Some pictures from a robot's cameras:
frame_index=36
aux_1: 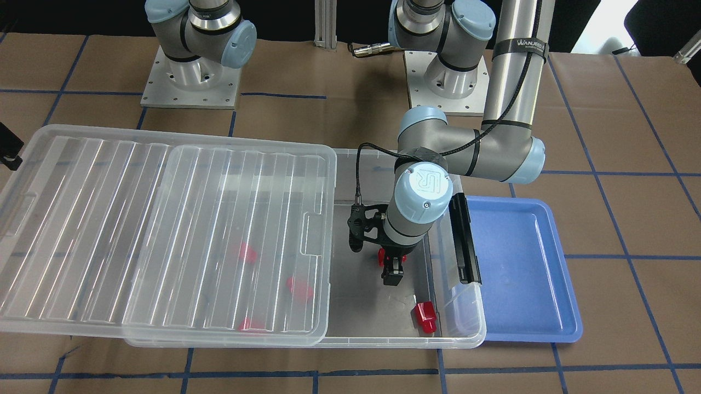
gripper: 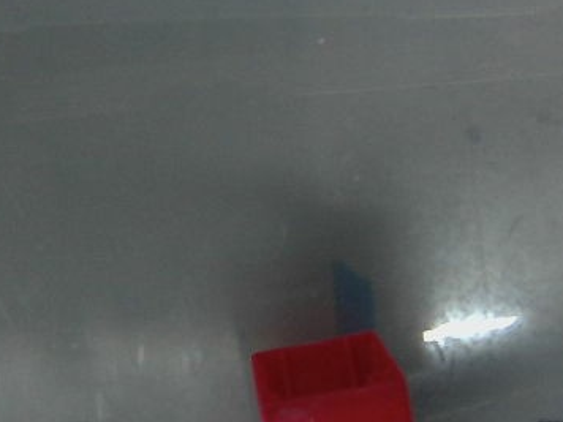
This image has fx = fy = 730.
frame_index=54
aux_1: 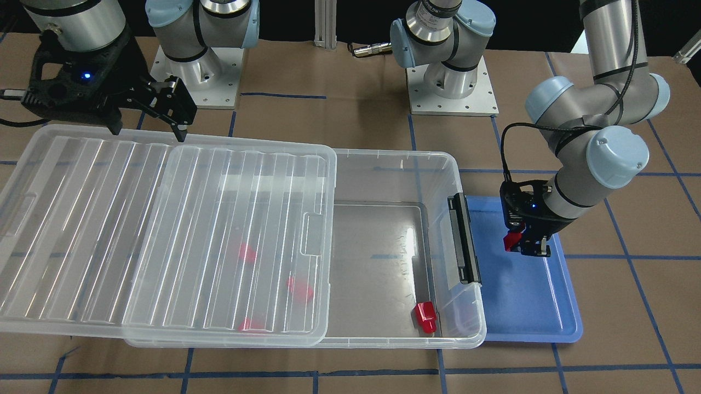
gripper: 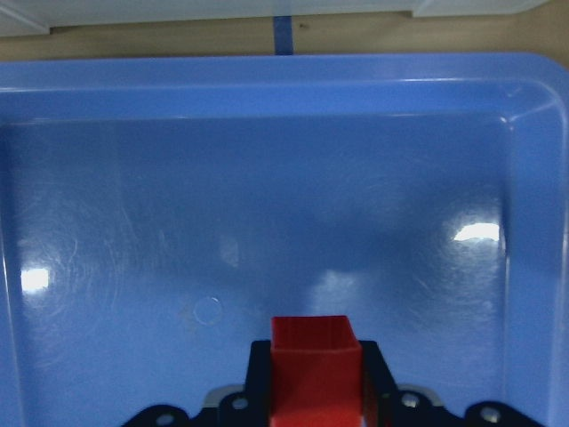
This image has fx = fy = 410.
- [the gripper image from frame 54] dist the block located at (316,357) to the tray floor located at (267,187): 10.8 centimetres.
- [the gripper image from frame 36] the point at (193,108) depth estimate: 17.8 centimetres.
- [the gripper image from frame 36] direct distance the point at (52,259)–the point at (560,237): 12.9 centimetres.
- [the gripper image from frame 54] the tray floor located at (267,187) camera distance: 22.8 centimetres.
